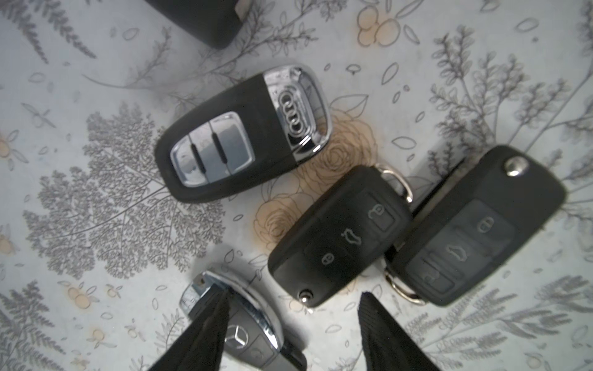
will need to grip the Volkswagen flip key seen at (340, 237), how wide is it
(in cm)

~3.4 cm

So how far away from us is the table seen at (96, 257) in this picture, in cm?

~12.6 cm

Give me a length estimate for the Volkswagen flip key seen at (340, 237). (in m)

~0.063 m

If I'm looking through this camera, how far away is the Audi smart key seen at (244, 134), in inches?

~3.4 in

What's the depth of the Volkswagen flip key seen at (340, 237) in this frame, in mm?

~86 mm

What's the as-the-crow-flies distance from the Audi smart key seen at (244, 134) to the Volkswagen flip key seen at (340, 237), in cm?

~5.6 cm

